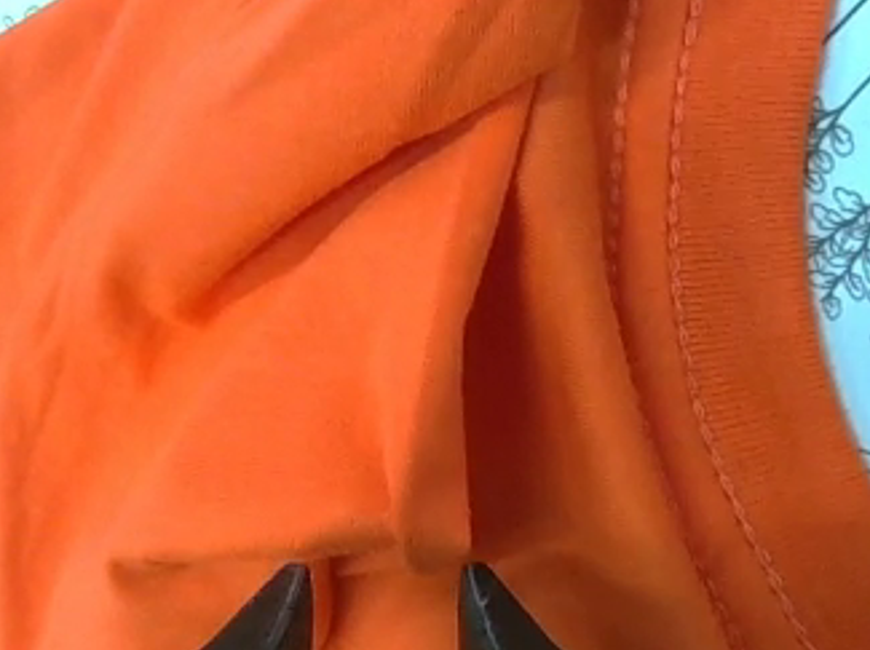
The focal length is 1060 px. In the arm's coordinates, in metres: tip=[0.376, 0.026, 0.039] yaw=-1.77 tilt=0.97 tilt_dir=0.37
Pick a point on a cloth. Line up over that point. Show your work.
Cloth: pixel (376, 260)
Going straight down, the gripper lands at: (419, 577)
Offset right in the picture: about -0.010 m
Offset up in the picture: about 0.047 m
Picture right, in the arm's axes = (cos(yaw), sin(yaw)) = (cos(-1.77), sin(-1.77)) = (-0.198, -0.980)
Picture up, in the arm's axes = (-sin(yaw), cos(yaw)) = (0.980, -0.198)
Move = offset right * picture right + offset up * picture up = -0.010 * (-0.198, -0.980) + 0.047 * (0.980, -0.198) = (0.048, 0.000) m
Target = tip + move = (0.376, 0.026) + (0.048, 0.000) = (0.424, 0.026) m
Length of the move = sqrt(0.048^2 + 0.000^2) = 0.048 m
Already lined up (within 0.02 m)? 0.048 >= 0.02, so no
